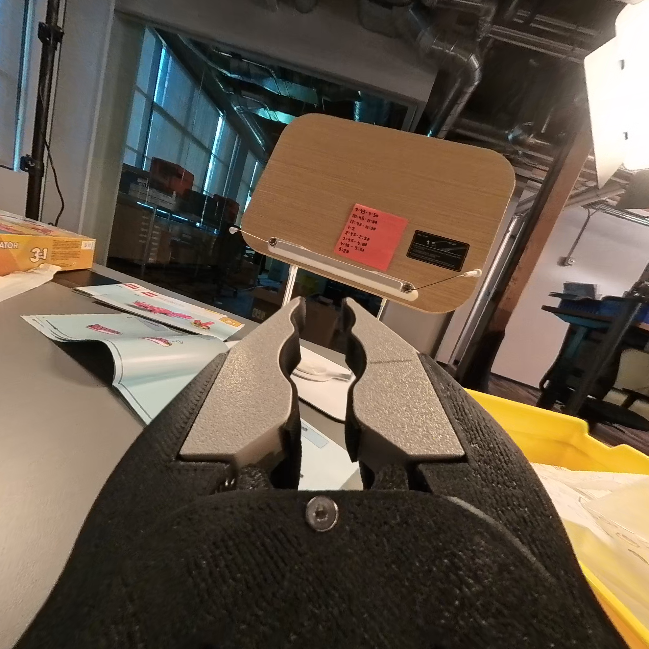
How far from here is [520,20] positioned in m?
2.069

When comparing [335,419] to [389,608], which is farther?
[335,419]

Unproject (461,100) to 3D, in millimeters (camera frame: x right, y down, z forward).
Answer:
(1210, -1974, 2397)

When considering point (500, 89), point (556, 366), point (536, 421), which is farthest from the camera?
point (500, 89)

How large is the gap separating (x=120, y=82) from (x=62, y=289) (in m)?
3.645

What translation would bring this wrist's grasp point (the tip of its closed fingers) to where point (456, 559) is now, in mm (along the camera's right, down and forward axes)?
(22, 52, -109)

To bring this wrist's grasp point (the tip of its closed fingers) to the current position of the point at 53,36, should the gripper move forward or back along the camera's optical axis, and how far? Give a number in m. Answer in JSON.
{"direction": "forward", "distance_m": 0.480}

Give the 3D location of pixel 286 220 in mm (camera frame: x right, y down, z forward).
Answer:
(-55, -151, 397)

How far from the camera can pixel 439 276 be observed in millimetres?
346

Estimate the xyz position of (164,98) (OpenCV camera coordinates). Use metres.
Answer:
(-2.173, -3.066, 3.689)

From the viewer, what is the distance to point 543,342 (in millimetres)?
4349

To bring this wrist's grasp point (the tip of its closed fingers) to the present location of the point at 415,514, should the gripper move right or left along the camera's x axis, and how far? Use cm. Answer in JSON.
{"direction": "right", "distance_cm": 1.7}

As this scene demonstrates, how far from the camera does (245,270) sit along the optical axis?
4.506 meters

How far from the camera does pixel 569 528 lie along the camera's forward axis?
0.127 meters

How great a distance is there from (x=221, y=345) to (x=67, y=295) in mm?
251

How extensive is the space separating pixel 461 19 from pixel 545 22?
1.958ft

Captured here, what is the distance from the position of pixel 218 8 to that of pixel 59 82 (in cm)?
159.0

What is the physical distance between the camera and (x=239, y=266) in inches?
156.75

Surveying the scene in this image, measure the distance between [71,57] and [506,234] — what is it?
17.525 feet

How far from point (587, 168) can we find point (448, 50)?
1.740 metres

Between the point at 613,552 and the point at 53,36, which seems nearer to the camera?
the point at 613,552

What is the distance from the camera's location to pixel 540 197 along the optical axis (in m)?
2.453

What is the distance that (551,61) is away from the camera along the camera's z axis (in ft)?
7.654

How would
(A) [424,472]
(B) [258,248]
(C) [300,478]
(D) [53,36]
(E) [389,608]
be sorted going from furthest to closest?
(D) [53,36]
(B) [258,248]
(C) [300,478]
(A) [424,472]
(E) [389,608]

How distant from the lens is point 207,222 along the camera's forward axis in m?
4.407

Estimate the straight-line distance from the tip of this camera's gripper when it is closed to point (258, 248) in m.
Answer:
0.282

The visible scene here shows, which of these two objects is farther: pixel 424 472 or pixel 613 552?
pixel 613 552
